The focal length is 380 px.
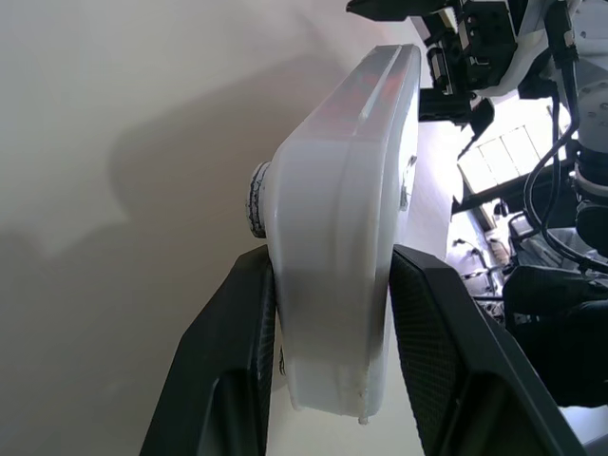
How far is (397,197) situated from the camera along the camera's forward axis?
0.080 meters

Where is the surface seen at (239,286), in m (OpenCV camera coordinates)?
(-0.013, 0.011, 0.074)

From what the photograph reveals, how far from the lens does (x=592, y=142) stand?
0.957 ft

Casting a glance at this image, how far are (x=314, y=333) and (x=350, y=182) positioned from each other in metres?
0.039

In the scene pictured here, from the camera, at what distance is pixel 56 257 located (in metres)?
0.105

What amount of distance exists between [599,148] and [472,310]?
12.47 inches

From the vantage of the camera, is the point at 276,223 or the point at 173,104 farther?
the point at 173,104

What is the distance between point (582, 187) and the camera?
0.351 meters

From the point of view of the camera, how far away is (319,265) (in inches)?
3.18

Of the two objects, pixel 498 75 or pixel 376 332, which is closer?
pixel 376 332

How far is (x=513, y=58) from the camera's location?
9.18 inches

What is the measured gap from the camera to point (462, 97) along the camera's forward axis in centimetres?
25.6

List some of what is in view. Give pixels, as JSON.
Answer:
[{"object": "small round knob", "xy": [257, 199]}]

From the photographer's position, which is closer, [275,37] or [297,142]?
[297,142]

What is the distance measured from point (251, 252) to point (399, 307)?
0.037 metres

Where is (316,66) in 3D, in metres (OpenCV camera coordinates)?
(0.009, -0.111, 0.255)

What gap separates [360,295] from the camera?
0.082 meters

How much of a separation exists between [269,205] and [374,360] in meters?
0.048
